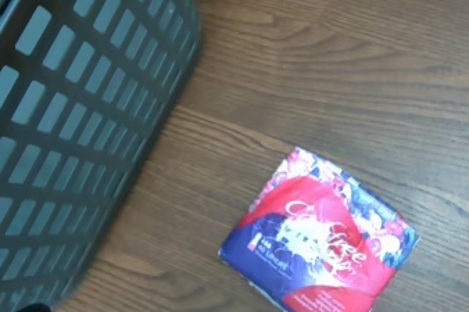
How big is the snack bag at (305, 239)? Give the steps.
Actual span ≈ 13.0 cm
Endpoints: (254, 201), (379, 294)
Span in pixels = sqrt((379 - 254)^2 + (294 - 201)^2) = 156 px
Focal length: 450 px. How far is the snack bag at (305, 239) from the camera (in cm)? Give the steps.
Distance = focal length * actual span / span in pixels = 450 * 13.0 / 156 = 37.5 cm
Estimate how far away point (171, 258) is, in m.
0.449
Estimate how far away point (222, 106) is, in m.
0.466
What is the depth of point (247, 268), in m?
0.384
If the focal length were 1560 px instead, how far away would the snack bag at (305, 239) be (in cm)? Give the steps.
Distance = focal length * actual span / span in pixels = 1560 * 13.0 / 156 = 130.0 cm
